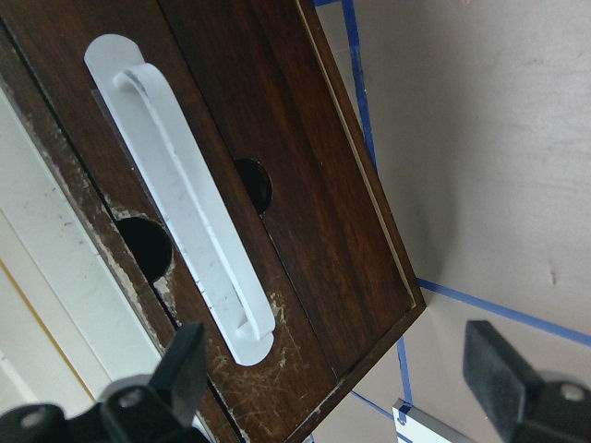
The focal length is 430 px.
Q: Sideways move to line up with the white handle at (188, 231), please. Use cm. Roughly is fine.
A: left 8 cm
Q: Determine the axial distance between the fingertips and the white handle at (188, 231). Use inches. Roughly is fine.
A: around 3 in
